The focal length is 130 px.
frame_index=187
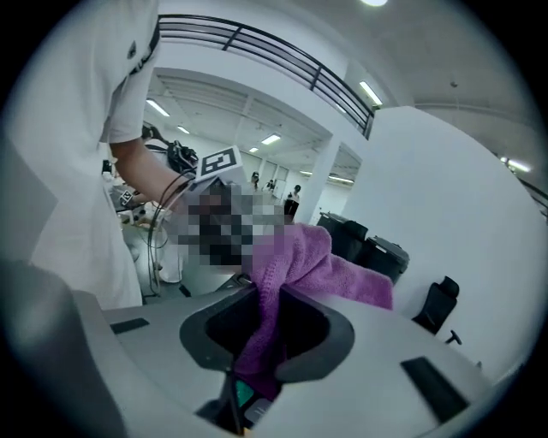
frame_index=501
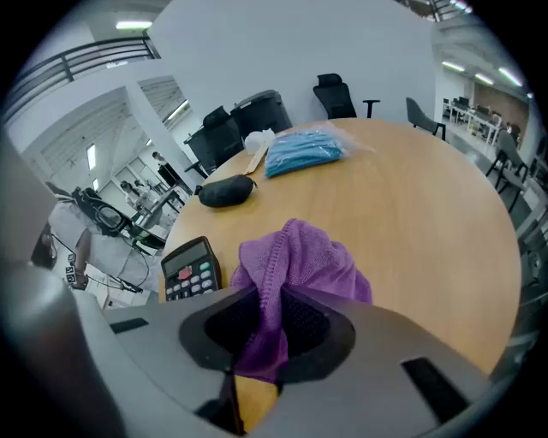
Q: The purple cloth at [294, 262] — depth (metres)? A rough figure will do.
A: 0.1 m or so.
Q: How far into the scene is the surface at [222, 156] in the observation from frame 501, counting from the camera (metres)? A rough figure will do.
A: 1.5 m.
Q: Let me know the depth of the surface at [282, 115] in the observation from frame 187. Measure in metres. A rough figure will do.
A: Roughly 2.2 m from the viewpoint.
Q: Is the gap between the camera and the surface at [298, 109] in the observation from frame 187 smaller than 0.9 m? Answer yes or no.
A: no
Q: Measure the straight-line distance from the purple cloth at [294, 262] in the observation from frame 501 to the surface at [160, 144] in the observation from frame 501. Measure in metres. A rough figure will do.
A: The distance is about 2.4 m.
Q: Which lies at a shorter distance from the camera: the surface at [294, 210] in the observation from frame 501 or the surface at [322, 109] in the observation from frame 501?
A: Closer: the surface at [294, 210] in the observation from frame 501
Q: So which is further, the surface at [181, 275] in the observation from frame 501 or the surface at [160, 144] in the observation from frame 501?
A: It's the surface at [160, 144] in the observation from frame 501.
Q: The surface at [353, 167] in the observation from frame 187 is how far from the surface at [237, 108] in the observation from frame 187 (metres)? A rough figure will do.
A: Straight line: 3.6 m.
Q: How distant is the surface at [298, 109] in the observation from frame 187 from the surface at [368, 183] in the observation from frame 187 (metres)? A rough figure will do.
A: 1.8 m
